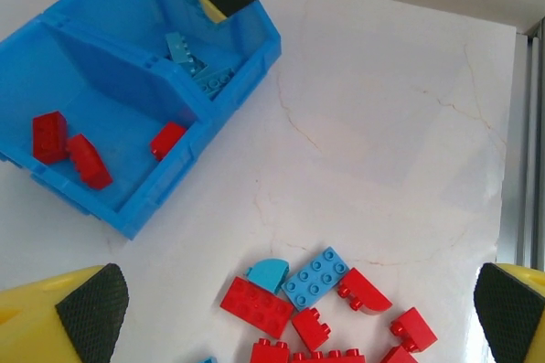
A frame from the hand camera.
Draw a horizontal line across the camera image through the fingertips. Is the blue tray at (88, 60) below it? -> No.
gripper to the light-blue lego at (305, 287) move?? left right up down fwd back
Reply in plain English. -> To get to the light-blue lego at (305, 287): 0.9 centimeters to the right, 19.7 centimeters down and 18.4 centimeters forward.
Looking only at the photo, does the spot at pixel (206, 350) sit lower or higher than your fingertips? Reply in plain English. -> In the photo, the spot at pixel (206, 350) appears lower than the fingertips.
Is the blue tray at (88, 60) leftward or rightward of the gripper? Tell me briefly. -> Left, no doubt.
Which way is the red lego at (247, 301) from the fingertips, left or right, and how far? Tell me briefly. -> Looks like 4.6 centimeters to the left.
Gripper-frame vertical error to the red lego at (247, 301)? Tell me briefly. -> Roughly 20.5 centimeters down.
